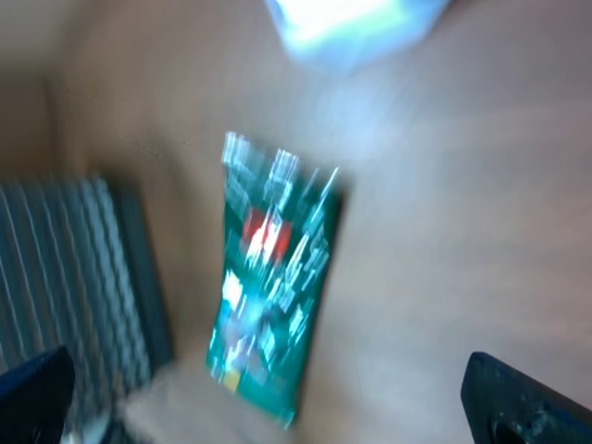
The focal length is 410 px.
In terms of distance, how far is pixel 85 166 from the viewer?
74.1cm

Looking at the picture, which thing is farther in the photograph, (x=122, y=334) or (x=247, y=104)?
(x=122, y=334)

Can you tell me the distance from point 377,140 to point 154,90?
0.34m

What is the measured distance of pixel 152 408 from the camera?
75.7 centimetres

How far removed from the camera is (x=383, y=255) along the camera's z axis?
1.117 ft

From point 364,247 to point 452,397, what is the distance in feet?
0.44

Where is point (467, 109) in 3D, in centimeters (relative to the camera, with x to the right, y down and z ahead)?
(11.2, -7.4, 27.3)

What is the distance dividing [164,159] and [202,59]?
6.09 inches

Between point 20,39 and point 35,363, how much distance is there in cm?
77.4

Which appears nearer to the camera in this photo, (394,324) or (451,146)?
(451,146)

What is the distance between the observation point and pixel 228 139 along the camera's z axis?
442 mm

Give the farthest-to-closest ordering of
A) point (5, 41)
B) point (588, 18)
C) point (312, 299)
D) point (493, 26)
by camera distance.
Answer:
1. point (5, 41)
2. point (312, 299)
3. point (493, 26)
4. point (588, 18)

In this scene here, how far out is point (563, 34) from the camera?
232 millimetres

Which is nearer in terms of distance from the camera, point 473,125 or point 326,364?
point 473,125

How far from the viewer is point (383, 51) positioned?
0.30 m

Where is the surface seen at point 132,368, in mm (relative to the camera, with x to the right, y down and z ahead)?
(-246, 220, 591)

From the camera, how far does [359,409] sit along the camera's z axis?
1.293 feet

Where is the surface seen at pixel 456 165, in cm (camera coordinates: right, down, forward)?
(10.9, -3.9, 28.6)

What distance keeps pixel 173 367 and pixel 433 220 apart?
525 millimetres

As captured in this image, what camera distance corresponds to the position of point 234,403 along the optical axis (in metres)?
0.55

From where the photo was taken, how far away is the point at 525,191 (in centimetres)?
26.1

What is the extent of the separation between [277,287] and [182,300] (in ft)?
0.80

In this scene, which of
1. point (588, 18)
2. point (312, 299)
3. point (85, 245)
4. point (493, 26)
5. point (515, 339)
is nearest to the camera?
point (588, 18)
